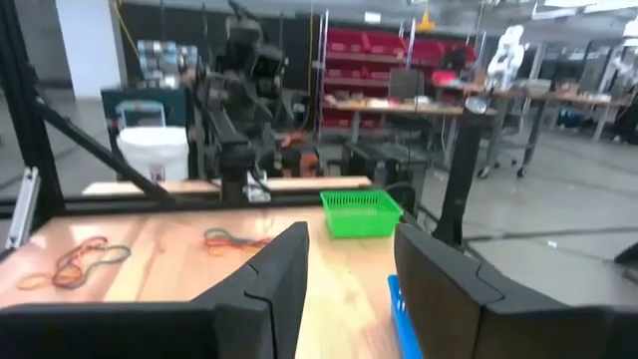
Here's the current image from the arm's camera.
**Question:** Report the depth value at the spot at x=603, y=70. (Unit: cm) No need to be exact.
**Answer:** ~427 centimeters.

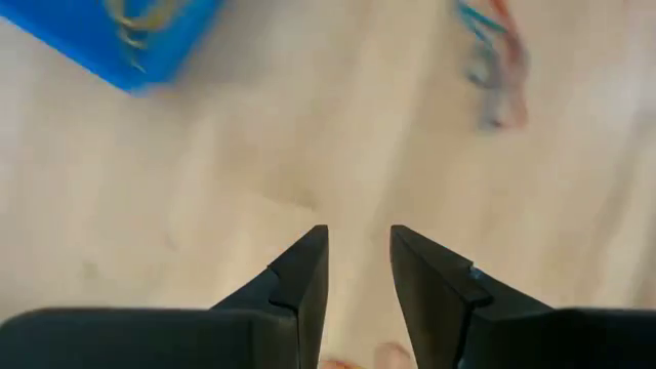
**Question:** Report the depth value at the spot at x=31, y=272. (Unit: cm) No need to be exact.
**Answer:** ~21 centimeters.

